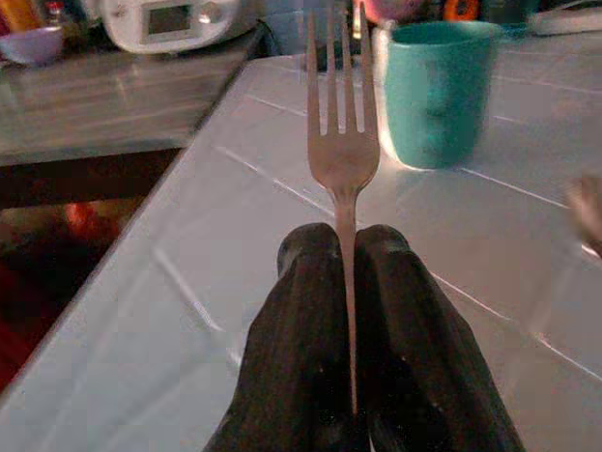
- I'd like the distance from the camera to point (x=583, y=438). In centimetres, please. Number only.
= 13.7
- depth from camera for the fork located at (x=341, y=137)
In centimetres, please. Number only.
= 12.3
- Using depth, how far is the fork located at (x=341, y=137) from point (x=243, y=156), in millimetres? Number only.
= 245
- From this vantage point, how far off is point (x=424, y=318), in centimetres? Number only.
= 6.4
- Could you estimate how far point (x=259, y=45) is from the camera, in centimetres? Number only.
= 83.0
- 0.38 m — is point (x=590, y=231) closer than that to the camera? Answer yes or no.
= Yes
